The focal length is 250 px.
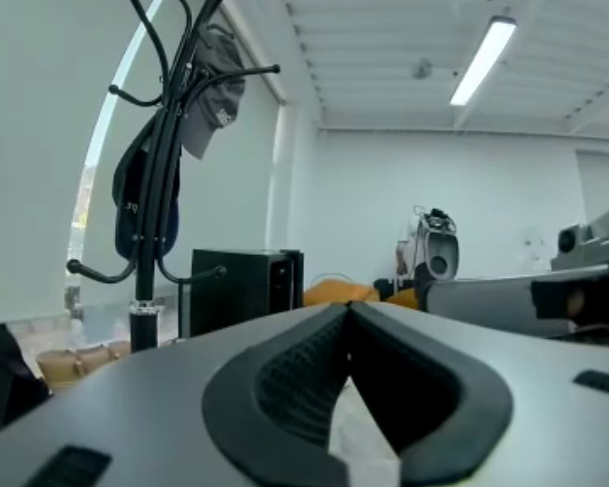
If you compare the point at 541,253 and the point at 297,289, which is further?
the point at 541,253

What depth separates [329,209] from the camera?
3313 mm

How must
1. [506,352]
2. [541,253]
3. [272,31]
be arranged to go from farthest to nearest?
[541,253], [272,31], [506,352]

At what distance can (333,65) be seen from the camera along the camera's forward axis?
2161 millimetres

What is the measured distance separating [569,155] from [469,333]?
15.421 feet

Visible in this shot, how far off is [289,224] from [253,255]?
1442 millimetres

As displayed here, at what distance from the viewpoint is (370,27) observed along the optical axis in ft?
5.199

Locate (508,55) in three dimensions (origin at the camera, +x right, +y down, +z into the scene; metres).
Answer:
(1.906, -1.706, 1.508)

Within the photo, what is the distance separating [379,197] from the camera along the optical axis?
10.406 feet

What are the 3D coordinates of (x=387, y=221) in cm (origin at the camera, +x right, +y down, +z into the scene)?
(105.1, -26.0, 314.4)

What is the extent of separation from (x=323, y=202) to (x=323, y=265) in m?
0.815

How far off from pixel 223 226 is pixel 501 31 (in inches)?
92.28

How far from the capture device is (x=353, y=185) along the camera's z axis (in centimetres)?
325.1

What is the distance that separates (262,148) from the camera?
2227 mm

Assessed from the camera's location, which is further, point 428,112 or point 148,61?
point 428,112

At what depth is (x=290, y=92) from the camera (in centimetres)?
233.0

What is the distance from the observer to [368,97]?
8.810 feet
